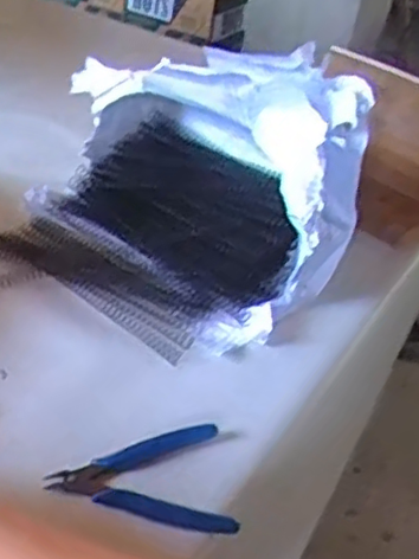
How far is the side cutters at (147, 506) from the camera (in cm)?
50.3
